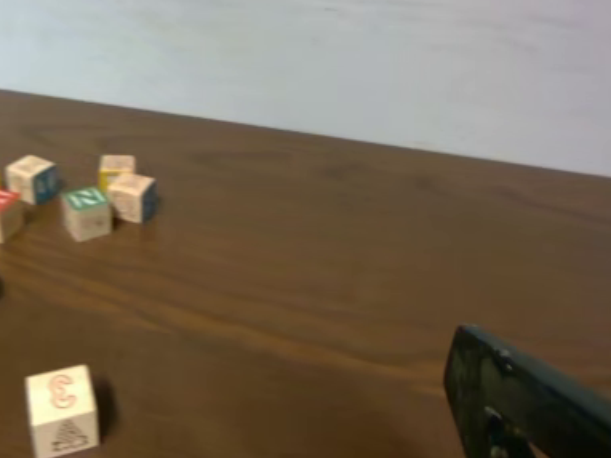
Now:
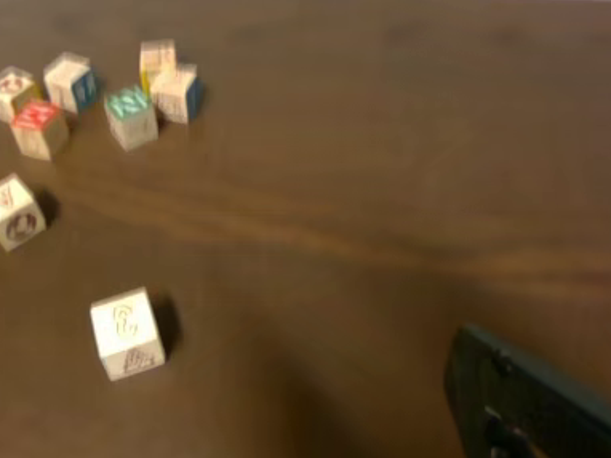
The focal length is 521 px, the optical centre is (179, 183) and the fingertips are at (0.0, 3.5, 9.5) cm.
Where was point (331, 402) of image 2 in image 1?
out of view
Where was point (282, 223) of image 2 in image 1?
[226, 320]
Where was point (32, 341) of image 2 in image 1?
out of view
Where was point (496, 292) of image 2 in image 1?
[426, 395]
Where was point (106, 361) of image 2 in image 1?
[37, 431]
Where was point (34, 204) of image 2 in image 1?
out of view
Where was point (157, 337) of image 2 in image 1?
[95, 410]
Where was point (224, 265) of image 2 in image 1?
[166, 353]
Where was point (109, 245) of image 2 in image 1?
[51, 327]
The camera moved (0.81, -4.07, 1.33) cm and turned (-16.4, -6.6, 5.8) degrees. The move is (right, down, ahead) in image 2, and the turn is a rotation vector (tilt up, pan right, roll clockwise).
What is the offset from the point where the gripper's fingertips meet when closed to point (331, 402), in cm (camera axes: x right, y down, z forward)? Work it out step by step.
Match in image 1: out of view, so can't triangulate
Depth by eye ≈ 25.5 cm
Right of the camera = (x - centre x) * depth / focal length = (331 - 179) * 25.5 / 521 = 7.4 cm
Down from the camera = (y - centre y) * depth / focal length = (402 - 183) * 25.5 / 521 = 10.7 cm
From the fingertips = (right, down, depth) - fingertips = (7.4, 10.7, 25.5) - (0.0, 3.5, 9.5) = (7.4, 7.2, 16.0) cm
Between the fingers? no
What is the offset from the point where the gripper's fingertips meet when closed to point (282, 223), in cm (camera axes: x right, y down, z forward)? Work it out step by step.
Match in image 1: (226, 320)
Lens distortion: small
Corrected for the turn = (226, 320) rotated by (16.4, 6.6, -5.8) degrees = (291, 161)
Disparity in y = 161 - 223 = -62 px
Pixels from centre = 161 - 183 = -22 px
Depth = (focal length * move down - pixels from centre * move ahead) / disparity = (521 * (-4.07) - (-22) * 1.33) / (-62) = (-2120.47 - (-29.26)) / (-62) = -2091.21 / (-62) = 33.7 cm
Right of the camera = (x - centre x) * depth / focal length = (282 - 179) * 33.7 / 521 = 6.7 cm
Down from the camera = (y - centre y) * depth / focal length = (223 - 183) * 33.7 / 521 = 2.6 cm
From the fingertips = (right, down, depth) - fingertips = (6.7, 2.6, 33.7) - (0.0, 3.5, 9.5) = (6.7, -0.9, 24.2) cm
Between the fingers? no
